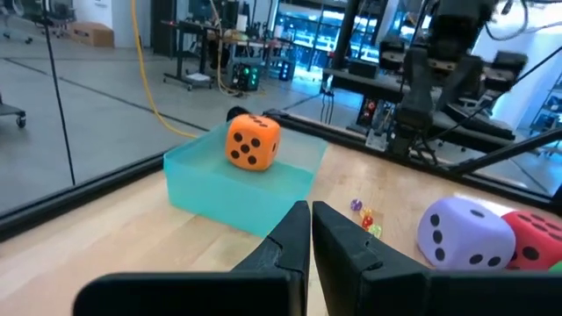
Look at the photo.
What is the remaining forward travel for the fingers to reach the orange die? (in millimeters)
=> The orange die: 369 millimetres.
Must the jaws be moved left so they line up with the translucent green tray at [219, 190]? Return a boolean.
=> True
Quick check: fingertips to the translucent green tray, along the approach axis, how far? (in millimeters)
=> Roughly 214 millimetres.
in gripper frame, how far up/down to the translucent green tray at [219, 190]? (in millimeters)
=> Go 94 millimetres down.
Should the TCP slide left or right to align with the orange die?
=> Left for the orange die.
